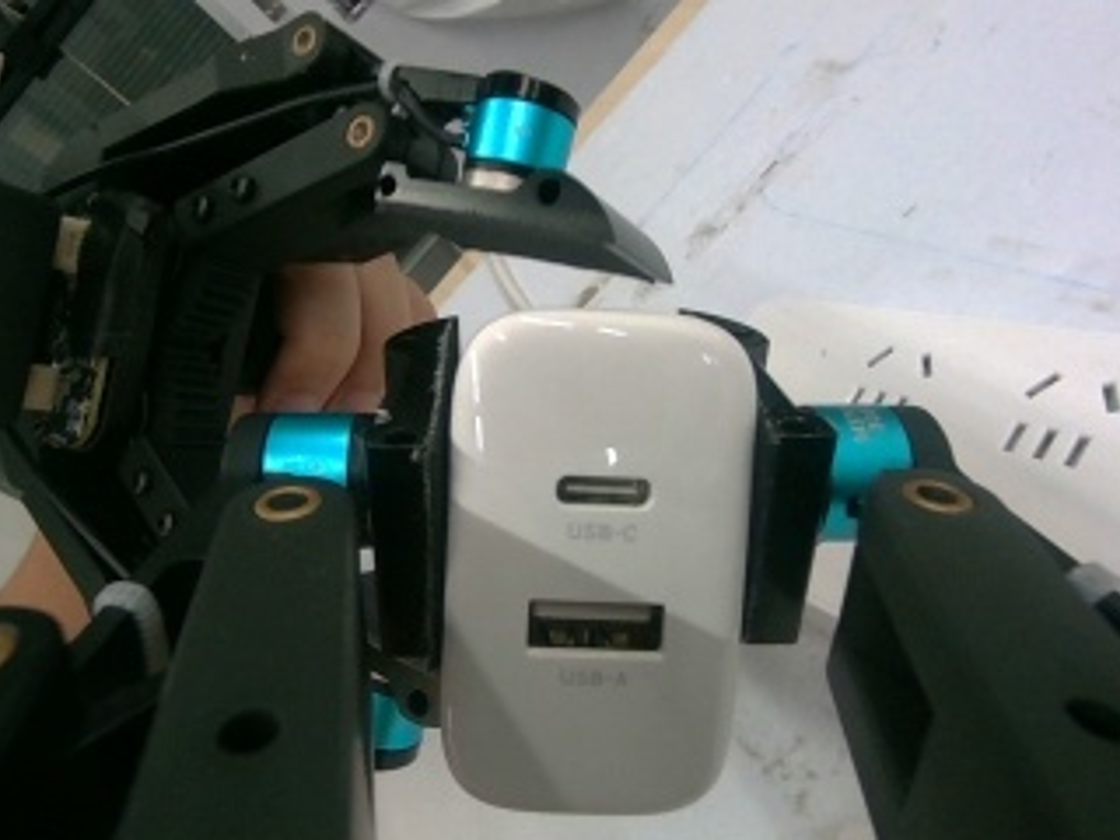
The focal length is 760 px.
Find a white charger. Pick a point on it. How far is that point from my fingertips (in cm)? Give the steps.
Where the fingertips would meet: at (566, 463), depth ~ 11.2 cm
White charger: at (589, 565), depth ~ 8.7 cm
Forward = object depth - fingertip depth = 8.7 - 11.2 = -2.5 cm
Right of the fingertips ~ 0.1 cm
Down from the fingertips ~ 1.0 cm
Distance = sqrt(forward**2 + right**2 + down**2) = sqrt((-2.5)**2 + 0.1**2 + 1.0**2) = 2.7 cm
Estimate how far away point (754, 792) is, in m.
0.197
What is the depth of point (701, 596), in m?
0.087
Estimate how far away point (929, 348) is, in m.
0.199
